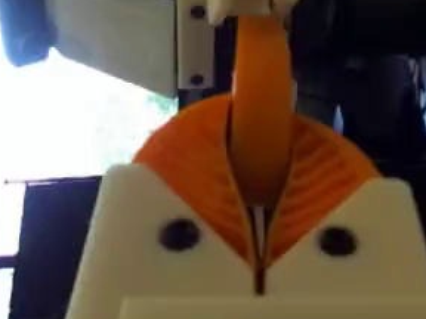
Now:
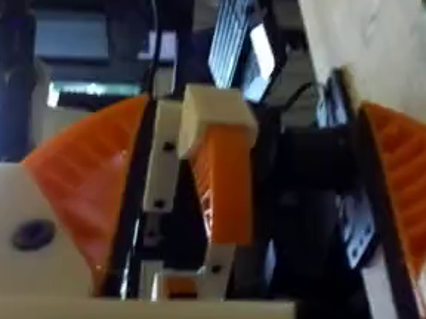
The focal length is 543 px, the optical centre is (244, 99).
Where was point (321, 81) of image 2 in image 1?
out of view
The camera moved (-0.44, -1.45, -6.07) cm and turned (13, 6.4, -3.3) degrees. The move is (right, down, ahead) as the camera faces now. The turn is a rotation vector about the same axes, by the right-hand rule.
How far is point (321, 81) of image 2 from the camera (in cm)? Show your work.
Match in image 1: out of view, so can't triangulate
Estimated depth ≈ 67.7 cm
